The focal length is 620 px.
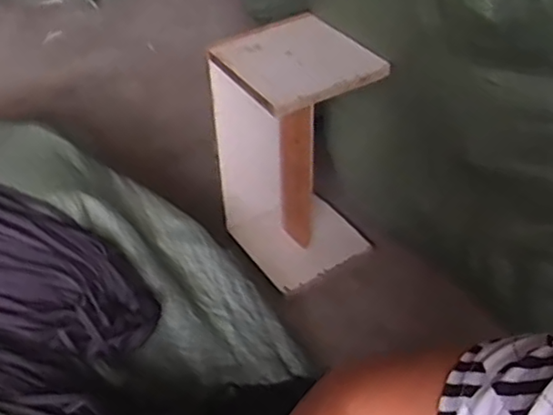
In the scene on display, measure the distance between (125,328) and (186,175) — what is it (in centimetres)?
86.4

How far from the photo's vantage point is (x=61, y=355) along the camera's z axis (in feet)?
2.321

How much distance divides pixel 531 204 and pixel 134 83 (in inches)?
48.12

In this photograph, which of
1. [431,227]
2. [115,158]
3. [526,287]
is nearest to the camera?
[526,287]

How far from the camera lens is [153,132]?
5.195 ft

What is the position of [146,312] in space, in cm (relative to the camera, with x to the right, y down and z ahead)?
(-16.7, 13.6, 80.5)

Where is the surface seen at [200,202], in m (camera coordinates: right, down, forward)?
(-0.196, -0.013, 1.606)

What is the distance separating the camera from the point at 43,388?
2.129 ft

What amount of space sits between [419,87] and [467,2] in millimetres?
167

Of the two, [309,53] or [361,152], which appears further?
[361,152]

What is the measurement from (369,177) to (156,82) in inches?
34.58

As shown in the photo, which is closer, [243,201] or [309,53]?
[309,53]

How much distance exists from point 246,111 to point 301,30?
0.545 ft

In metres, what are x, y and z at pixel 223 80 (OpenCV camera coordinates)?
(-0.089, -0.213, 1.045)

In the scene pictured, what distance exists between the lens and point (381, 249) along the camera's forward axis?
1224 mm

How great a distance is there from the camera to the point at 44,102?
5.876 feet

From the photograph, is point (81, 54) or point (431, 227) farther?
point (81, 54)

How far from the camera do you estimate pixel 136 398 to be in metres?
0.788

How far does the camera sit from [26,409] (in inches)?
24.66

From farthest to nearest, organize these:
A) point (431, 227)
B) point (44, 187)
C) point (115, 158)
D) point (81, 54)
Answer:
point (81, 54) → point (115, 158) → point (431, 227) → point (44, 187)

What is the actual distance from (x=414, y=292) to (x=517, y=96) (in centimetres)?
42.3

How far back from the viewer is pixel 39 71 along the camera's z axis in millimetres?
1964

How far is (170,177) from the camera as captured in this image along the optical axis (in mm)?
1600
